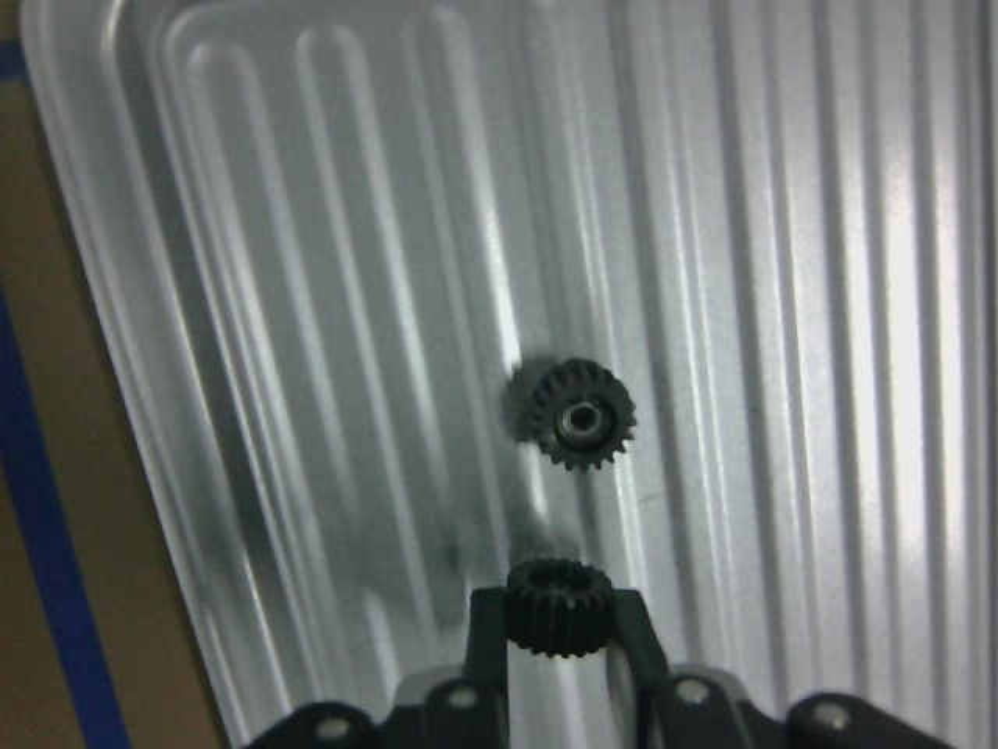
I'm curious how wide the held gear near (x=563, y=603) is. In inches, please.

0.9 inches wide.

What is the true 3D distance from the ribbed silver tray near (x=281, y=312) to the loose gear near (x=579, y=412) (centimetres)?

Looks like 6.5 centimetres.

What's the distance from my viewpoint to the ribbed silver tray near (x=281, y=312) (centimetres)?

Its depth is about 15.0 centimetres.

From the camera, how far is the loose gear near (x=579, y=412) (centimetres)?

Close to 15.1 centimetres.

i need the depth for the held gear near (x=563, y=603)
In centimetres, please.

It's roughly 13.9 centimetres from the lens.

